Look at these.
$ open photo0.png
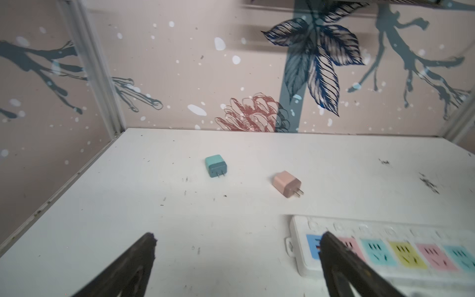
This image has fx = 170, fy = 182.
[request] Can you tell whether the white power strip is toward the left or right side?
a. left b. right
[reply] b
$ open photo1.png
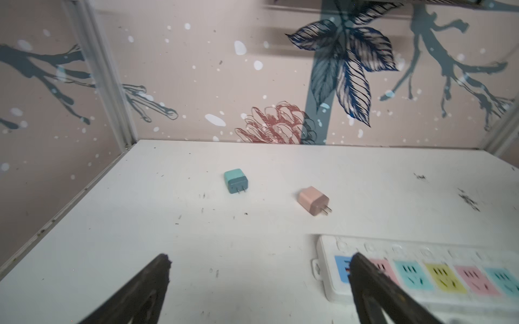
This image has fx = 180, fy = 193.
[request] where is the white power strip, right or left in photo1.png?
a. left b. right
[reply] b
